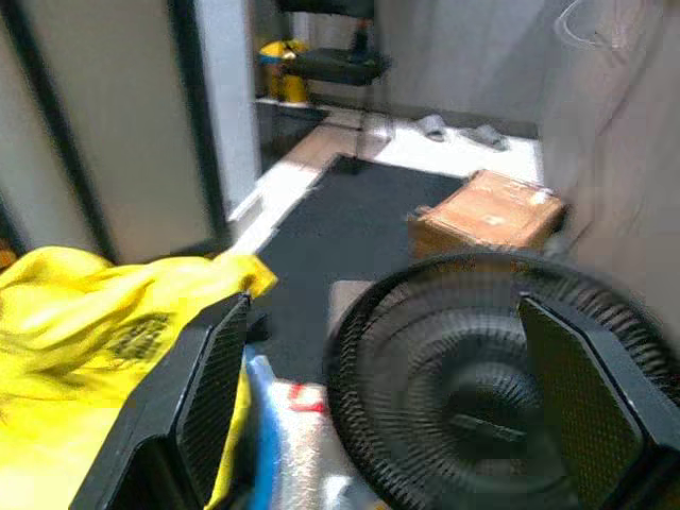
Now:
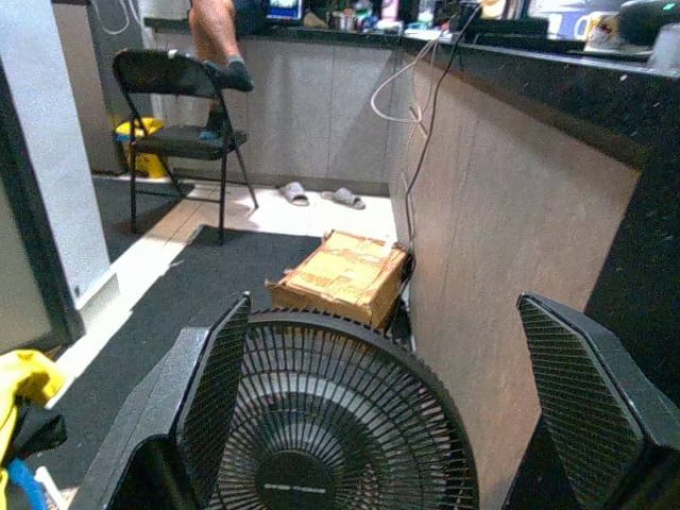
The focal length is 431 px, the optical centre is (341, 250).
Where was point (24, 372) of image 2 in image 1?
[243, 273]
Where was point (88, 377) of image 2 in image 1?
hidden
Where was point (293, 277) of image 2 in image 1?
[434, 215]
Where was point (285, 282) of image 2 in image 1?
[425, 219]
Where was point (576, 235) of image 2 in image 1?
out of view
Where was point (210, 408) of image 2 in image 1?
on the gripper
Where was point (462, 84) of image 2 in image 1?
out of view
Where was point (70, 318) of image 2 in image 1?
[225, 228]
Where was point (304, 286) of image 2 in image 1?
[448, 225]
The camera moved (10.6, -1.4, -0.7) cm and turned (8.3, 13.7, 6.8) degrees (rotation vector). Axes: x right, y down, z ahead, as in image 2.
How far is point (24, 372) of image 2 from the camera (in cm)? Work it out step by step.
Match in image 1: (243, 273)
Lens distortion: small
Without the rotation = (243, 273) rotated by (-8.3, -13.7, -6.8) degrees = (130, 361)
Disparity in x = 130 - 24 = 106 px
Pixels from centre = 130 - 341 = -211 px
Depth = (focal length * move right - pixels from centre * move ahead) / disparity = (431 * 10.6 - (-211) * (-0.7)) / 106 = (4568.6 - 147.7) / 106 = 4420.9 / 106 = 41.7 cm
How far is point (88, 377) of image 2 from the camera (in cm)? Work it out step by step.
Match in image 1: hidden, so can't triangulate
Depth by eye ~ 109.8 cm
